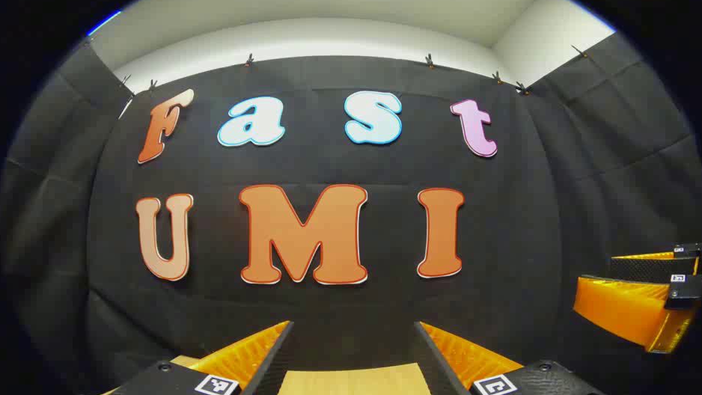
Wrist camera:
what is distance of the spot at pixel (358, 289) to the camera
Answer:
680 mm
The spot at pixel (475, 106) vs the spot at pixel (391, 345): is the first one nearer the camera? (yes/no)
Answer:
no
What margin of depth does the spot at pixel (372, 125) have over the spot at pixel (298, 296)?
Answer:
127 mm
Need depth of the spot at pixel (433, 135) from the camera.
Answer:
802 mm
